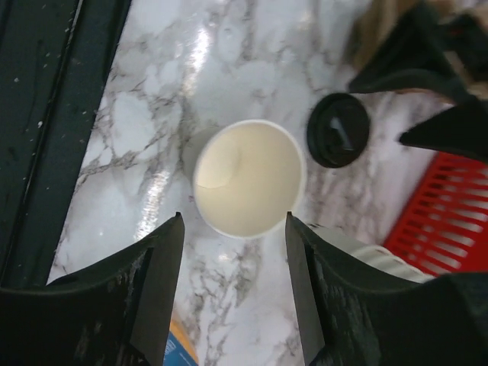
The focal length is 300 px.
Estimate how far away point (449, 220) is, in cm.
37.4
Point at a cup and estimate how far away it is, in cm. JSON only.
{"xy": [245, 168], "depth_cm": 31.7}
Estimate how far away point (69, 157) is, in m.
0.267
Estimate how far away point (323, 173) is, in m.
0.376
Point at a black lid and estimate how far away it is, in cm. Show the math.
Position in the image: (338, 129)
Opposite edges: (338, 93), (338, 167)
Apparent span = 167 − 93 = 74 px
Real span ≈ 8.7 cm
Distance = focal length × real span ÷ apparent span = 300 × 8.7 ÷ 74 = 35.3 cm
